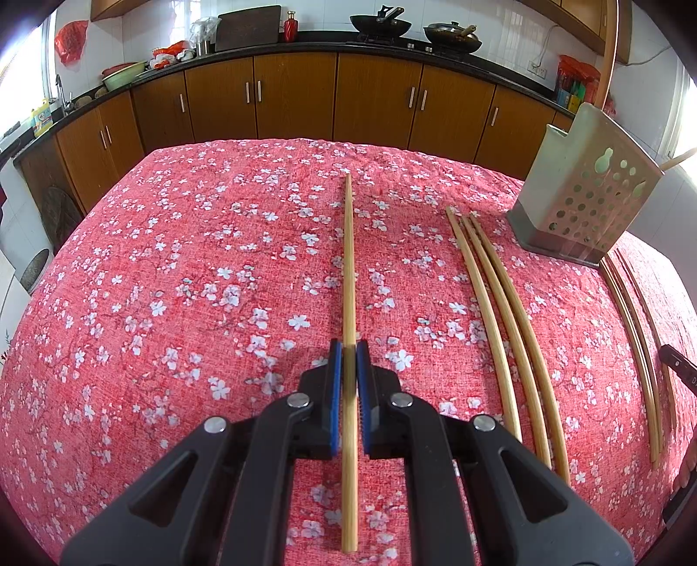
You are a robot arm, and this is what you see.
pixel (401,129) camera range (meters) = 1.120
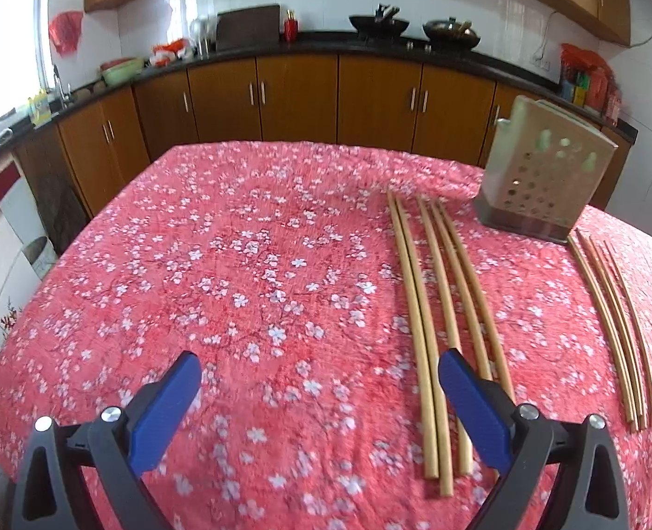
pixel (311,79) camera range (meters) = 1.108
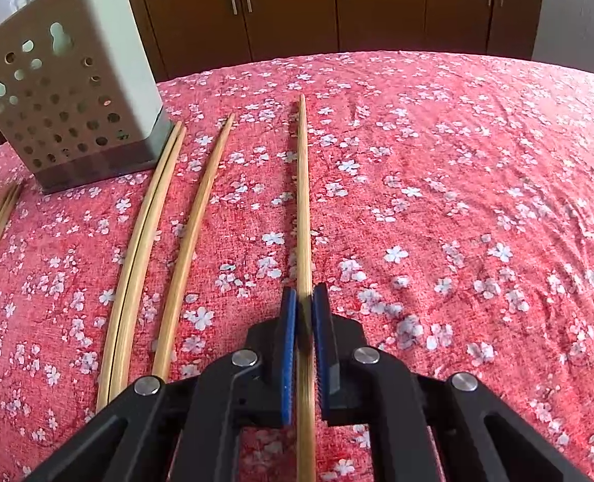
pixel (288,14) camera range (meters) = 1.023
